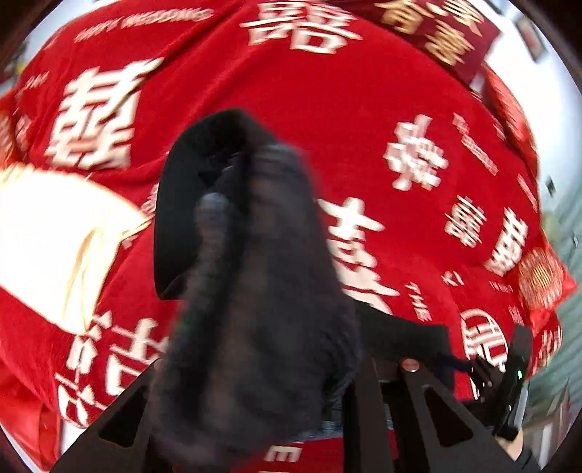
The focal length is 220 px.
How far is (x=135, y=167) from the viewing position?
1.361 ft

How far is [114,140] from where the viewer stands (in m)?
0.380

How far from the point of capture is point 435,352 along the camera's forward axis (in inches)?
9.44

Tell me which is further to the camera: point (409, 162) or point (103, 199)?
point (409, 162)

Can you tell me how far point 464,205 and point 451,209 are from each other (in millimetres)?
61

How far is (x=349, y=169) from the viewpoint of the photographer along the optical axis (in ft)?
1.493

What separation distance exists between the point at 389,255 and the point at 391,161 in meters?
0.227

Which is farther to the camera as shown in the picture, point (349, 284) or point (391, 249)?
point (391, 249)

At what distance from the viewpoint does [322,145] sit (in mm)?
430

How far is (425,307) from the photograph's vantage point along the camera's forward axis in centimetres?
40.1

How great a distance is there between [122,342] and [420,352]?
1.259 feet

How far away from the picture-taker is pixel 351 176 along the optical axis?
1.514ft

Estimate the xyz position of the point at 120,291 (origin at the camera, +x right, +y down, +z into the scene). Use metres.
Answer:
(-0.238, 0.064, 0.252)

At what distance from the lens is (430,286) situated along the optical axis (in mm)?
473

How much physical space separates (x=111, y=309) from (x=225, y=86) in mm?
452

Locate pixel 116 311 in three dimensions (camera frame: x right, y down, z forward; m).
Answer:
(-0.229, 0.086, 0.229)

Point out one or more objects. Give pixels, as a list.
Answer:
- bunched waistband [255,308]
- cream folded cloth [48,239]
- dark red cushion [435,37]
